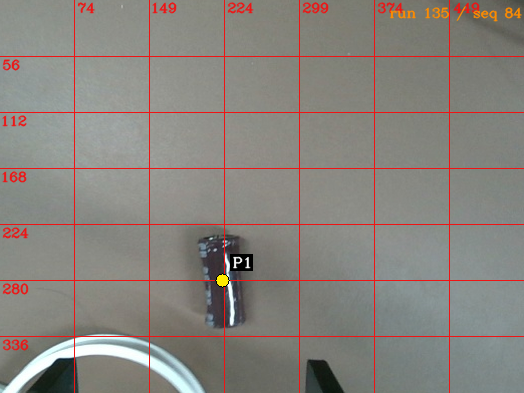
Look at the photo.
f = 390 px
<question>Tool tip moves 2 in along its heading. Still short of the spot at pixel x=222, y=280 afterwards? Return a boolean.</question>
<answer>true</answer>
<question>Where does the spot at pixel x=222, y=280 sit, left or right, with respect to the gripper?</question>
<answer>right</answer>
